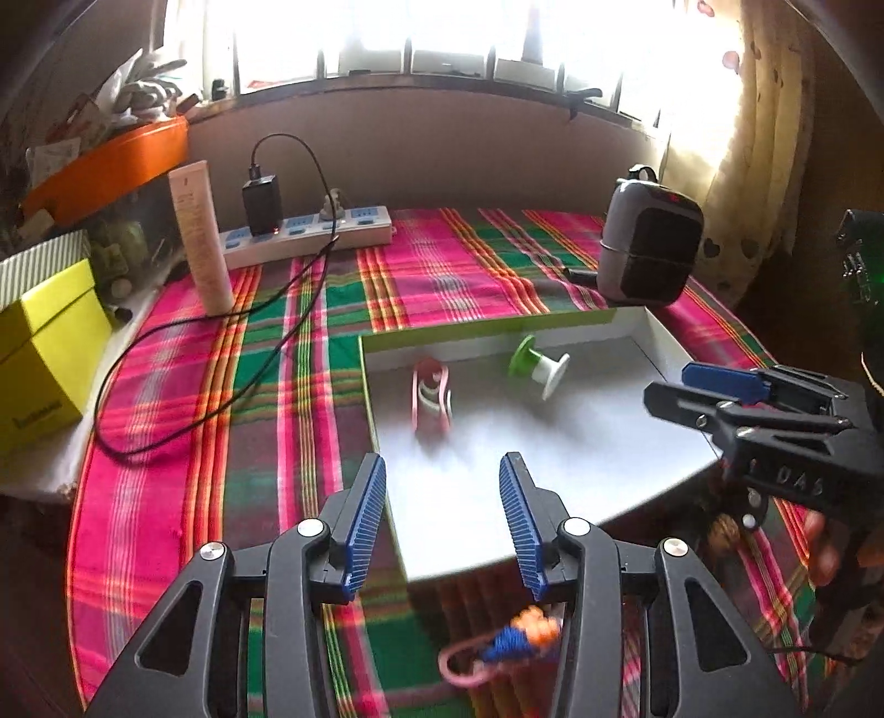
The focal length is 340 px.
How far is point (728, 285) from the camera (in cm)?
64.1
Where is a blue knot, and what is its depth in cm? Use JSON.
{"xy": [511, 644], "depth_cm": 9.9}
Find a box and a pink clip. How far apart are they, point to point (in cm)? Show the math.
Box: at (590, 444), depth ≈ 20.1 cm
Pink clip: at (431, 392), depth ≈ 20.4 cm
Gap across the image ≈ 10.8 cm
Depth gap = 20.4 - 20.1 = 0.3 cm
Distance = √(gap across the image² + depth gap²) = √(10.8² + 0.3²) = 10.8 cm
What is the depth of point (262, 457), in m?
0.181
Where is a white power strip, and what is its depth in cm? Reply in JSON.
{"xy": [366, 225], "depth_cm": 35.8}
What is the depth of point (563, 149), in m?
0.505
